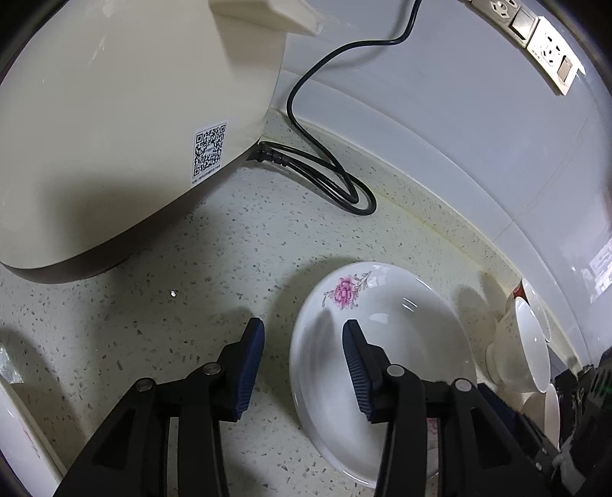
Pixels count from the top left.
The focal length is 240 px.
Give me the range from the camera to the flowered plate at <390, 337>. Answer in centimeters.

The z-distance from the camera to the flowered plate at <390, 337> is 15.2 centimeters.

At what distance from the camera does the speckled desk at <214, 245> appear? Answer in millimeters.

In camera coordinates, the speckled desk at <214, 245> has a depth of 144 millimeters.

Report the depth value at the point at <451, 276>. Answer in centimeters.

The point at <451, 276> has a depth from the camera of 23.5 centimeters.

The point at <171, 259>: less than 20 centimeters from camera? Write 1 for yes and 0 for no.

1

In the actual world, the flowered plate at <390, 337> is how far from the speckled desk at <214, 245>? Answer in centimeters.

Measured point to point, the flowered plate at <390, 337> and the speckled desk at <214, 245> are 13.5 centimeters apart.

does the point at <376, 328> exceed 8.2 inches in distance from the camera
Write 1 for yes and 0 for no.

0

